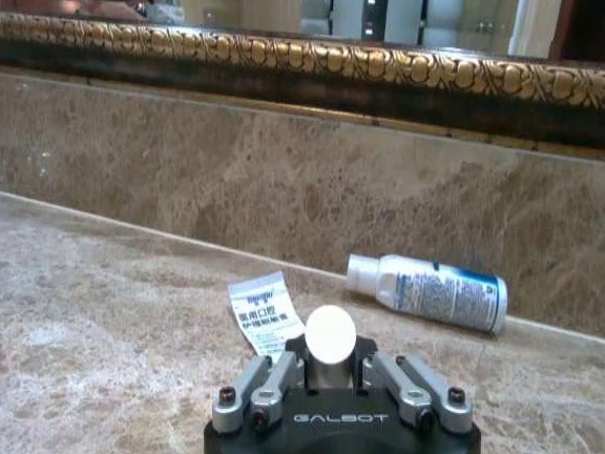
The z-distance from the camera to the white blue-marked bottle at (x=430, y=290) is 11.9 in.
As far as I can tell, the small white tube at (x=330, y=334) is 7.6 in from the camera.
From the lens, the surface at (x=449, y=169) is about 12.9 in away.
As for the surface at (x=470, y=111) and the surface at (x=529, y=370), the farther away is the surface at (x=470, y=111).
